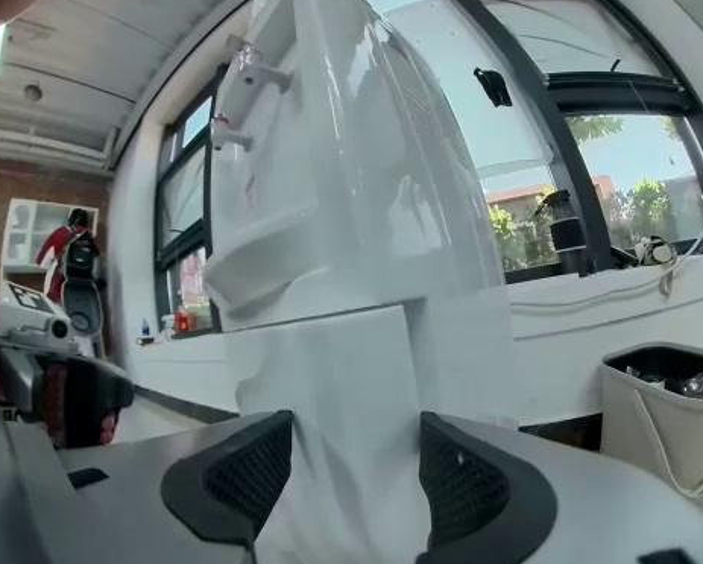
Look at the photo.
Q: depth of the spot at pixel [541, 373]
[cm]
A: around 34.4 cm
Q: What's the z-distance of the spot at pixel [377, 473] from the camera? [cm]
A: around 8.4 cm
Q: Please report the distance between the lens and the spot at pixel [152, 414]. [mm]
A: around 995 mm
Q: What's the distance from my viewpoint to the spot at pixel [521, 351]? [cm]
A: around 36.5 cm
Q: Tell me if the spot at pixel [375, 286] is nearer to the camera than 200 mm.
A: yes
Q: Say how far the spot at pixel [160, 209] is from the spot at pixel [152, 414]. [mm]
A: around 1682 mm
